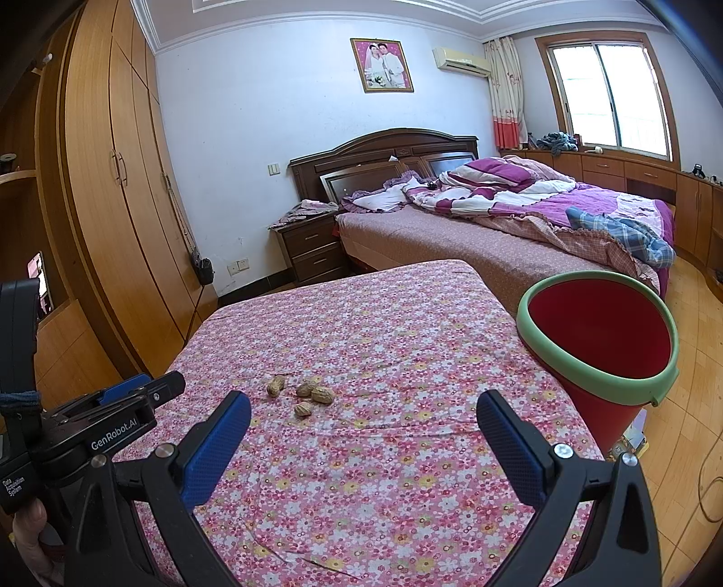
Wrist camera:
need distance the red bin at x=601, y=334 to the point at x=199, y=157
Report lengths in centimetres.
Approximately 240.8 cm
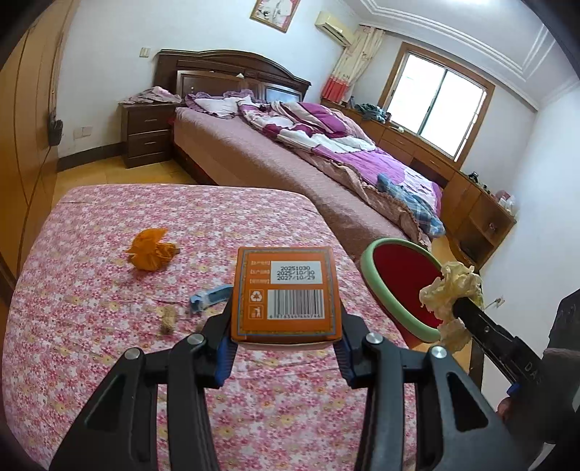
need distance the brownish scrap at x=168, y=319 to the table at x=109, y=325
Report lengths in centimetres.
Approximately 7.6 cm
